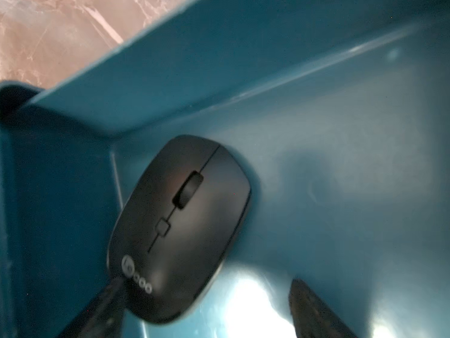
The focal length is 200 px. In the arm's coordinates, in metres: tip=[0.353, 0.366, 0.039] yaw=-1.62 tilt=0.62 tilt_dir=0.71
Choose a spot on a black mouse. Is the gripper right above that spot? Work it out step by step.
Black mouse: pixel (175, 231)
Going straight down, the gripper lands at: (230, 272)
Error right in the picture ≈ -0.019 m
Error up in the picture ≈ 0.026 m
Picture right, in the arm's axes = (cos(yaw), sin(yaw)) = (cos(-1.62), sin(-1.62)) = (-0.049, -0.999)
Picture up, in the arm's axes = (-sin(yaw), cos(yaw)) = (0.999, -0.049)
Move = error right × picture right + error up × picture up = -0.019 × (-0.049, -0.999) + 0.026 × (0.999, -0.049) = (0.027, 0.018) m
Target = tip + move = (0.353, 0.366) + (0.027, 0.018) = (0.380, 0.384) m
Length of the move = √(0.027² + 0.018²) = 0.032 m
Lined up (within 0.02 m)? 0.032 ≥ 0.02, so no
